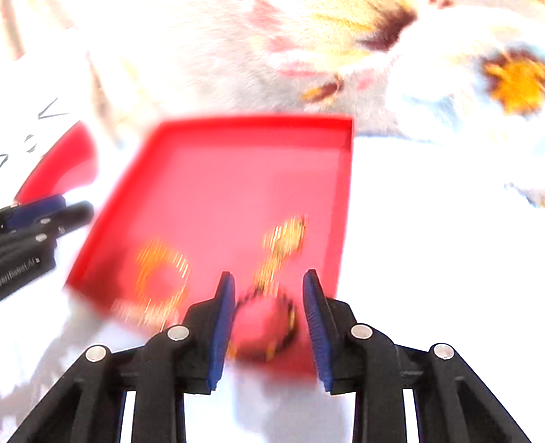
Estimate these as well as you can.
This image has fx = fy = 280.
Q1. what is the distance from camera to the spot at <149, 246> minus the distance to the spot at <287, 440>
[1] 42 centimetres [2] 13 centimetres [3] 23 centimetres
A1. 2

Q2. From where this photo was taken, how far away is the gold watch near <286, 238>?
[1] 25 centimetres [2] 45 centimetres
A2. 1

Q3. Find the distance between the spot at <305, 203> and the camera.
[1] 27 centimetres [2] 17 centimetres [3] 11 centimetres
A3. 1

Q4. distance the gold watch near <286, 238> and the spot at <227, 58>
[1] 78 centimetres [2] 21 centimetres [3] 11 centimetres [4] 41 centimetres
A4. 2

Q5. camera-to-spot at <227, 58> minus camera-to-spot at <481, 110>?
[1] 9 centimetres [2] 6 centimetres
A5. 1

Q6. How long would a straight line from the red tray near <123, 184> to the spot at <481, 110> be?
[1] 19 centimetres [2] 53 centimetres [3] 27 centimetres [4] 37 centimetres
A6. 4

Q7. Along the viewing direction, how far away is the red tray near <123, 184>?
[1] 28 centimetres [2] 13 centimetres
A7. 1

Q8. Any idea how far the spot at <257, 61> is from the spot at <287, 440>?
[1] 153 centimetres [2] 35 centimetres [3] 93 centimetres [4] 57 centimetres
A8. 2

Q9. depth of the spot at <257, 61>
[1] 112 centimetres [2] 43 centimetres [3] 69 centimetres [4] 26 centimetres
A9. 4

